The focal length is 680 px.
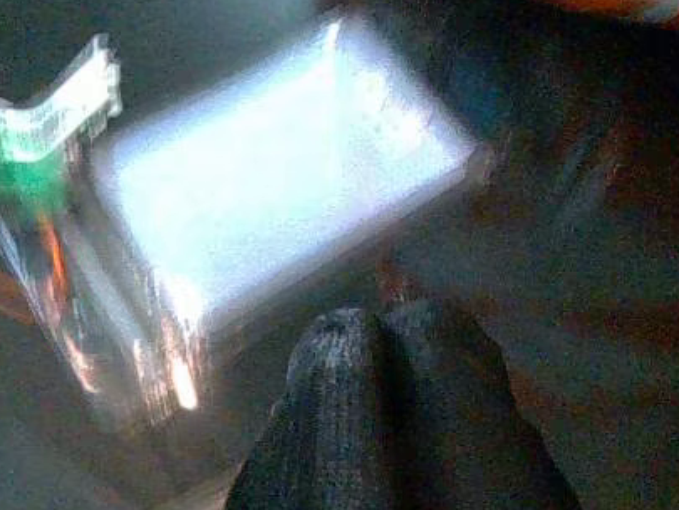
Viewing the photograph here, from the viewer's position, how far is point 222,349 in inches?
5.42

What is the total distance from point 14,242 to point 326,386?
0.101 meters

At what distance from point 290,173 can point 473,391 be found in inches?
3.63

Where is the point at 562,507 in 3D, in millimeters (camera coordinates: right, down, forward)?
(21, 24, 64)

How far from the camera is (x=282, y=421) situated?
7.0cm

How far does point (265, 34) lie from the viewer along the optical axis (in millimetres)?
177

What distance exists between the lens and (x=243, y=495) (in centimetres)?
6.6

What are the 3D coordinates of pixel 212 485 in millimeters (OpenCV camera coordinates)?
(-25, 45, 130)

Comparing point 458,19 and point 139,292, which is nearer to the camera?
point 139,292

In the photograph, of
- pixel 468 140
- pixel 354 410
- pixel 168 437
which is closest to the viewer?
pixel 354 410

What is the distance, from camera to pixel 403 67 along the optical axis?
0.173 metres

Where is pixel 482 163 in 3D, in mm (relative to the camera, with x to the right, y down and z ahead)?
(34, -22, 163)

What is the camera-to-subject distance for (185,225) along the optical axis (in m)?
0.147

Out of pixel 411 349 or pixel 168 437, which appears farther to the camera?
pixel 168 437

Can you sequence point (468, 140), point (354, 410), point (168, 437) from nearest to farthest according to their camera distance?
point (354, 410), point (168, 437), point (468, 140)

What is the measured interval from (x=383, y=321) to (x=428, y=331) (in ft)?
0.035

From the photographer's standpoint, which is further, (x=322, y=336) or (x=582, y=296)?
(x=582, y=296)

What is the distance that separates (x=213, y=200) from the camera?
0.151m

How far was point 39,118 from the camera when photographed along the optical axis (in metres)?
0.150

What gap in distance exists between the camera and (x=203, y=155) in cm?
15.6

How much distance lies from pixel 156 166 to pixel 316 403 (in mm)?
100

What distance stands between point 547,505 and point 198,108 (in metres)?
0.127
